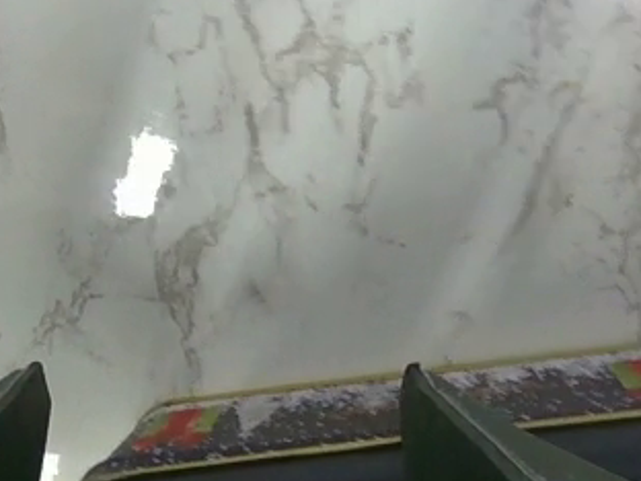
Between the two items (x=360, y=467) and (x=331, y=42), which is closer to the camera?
(x=360, y=467)

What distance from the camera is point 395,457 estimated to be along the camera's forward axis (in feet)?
0.503

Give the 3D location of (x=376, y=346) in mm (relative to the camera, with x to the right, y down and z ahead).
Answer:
(14, 28, 210)

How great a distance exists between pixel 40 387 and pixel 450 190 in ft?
0.361

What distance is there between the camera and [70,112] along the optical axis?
8.25 inches

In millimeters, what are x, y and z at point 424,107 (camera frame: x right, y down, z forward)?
(25, -32, 202)

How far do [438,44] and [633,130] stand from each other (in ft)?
0.163

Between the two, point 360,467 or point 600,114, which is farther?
point 600,114

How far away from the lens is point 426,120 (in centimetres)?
20.2

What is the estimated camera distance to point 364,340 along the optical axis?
0.210m

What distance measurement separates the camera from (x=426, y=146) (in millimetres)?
203

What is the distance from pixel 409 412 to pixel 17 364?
0.413 feet

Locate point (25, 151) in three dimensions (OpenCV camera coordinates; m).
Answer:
(-0.080, -0.024, 0.212)

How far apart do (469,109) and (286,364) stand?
0.079 metres

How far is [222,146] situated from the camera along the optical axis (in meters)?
0.207

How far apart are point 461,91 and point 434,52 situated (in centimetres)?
1.1

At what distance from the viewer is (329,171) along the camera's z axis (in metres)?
0.206

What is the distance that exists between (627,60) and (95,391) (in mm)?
159

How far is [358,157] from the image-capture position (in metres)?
0.205

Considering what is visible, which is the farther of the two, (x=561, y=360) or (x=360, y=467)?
(x=561, y=360)

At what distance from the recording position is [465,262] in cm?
20.5
